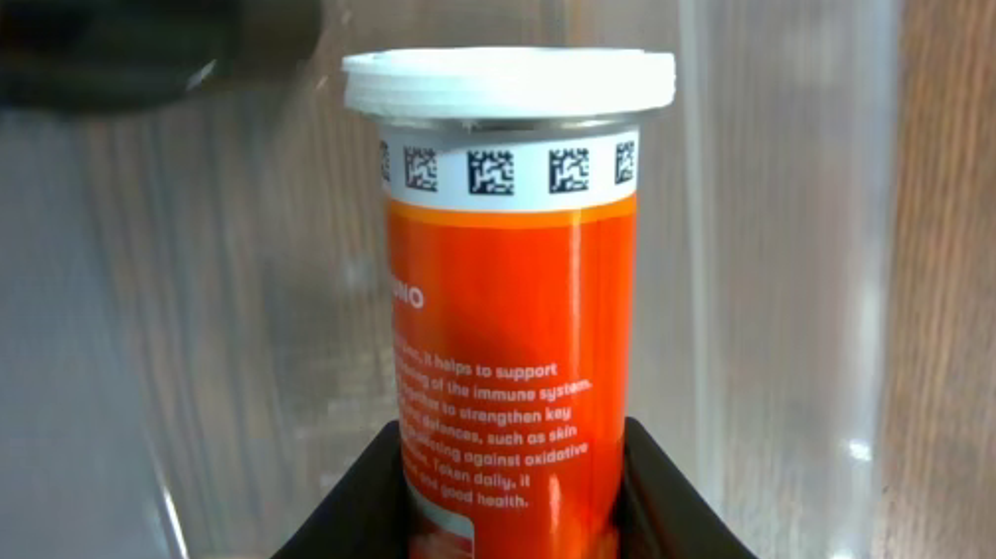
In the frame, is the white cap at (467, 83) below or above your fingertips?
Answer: above
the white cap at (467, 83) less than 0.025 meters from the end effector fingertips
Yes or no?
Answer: no
